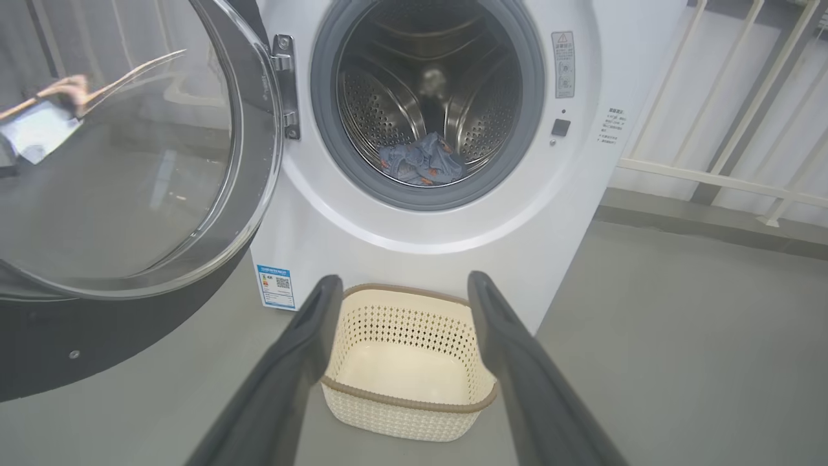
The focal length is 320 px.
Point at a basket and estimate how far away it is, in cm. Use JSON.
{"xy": [406, 379], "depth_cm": 57.9}
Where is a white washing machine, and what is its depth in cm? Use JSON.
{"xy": [565, 62], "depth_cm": 39.9}
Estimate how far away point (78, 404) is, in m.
0.460
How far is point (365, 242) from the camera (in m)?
0.549
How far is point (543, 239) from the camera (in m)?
0.518
